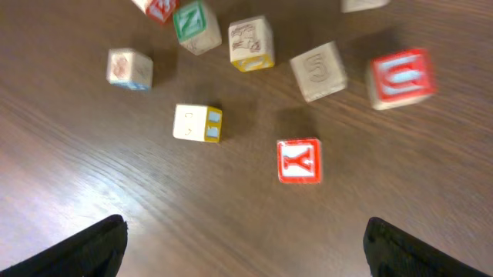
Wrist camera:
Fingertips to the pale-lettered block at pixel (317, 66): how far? ~133 millimeters
